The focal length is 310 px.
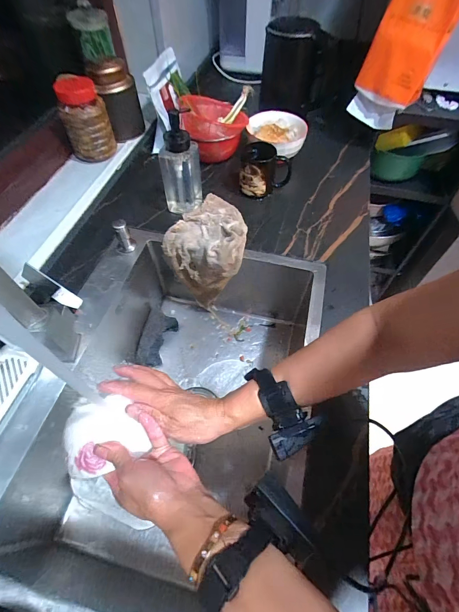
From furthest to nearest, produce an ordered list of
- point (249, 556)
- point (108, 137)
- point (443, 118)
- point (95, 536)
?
point (443, 118) > point (108, 137) > point (95, 536) > point (249, 556)

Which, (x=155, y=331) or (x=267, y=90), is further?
(x=267, y=90)

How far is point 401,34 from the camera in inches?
25.66

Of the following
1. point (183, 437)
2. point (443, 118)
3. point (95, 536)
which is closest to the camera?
point (183, 437)

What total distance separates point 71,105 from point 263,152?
420 mm

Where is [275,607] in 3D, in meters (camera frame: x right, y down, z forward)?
(0.032, 0.211, 0.214)

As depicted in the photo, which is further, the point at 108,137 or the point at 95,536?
the point at 108,137

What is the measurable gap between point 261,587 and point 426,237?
48.65 inches

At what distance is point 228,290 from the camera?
780 mm

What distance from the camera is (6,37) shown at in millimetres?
717

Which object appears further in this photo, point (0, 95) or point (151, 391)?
point (0, 95)

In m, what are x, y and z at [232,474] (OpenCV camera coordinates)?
(0.005, 0.324, 0.590)

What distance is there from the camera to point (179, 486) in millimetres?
293

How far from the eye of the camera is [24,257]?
0.588 metres

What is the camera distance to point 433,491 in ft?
1.131

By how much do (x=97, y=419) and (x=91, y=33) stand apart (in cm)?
90.9

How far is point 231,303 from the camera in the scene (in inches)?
31.21

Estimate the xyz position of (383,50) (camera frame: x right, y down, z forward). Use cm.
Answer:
(36.4, -60.4, 72.3)

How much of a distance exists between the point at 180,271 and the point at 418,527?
1.912ft

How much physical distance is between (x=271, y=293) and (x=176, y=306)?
24.9 cm

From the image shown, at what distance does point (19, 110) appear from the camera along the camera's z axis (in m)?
0.793

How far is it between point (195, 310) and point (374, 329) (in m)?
0.545

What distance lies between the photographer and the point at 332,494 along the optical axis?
1.305 feet
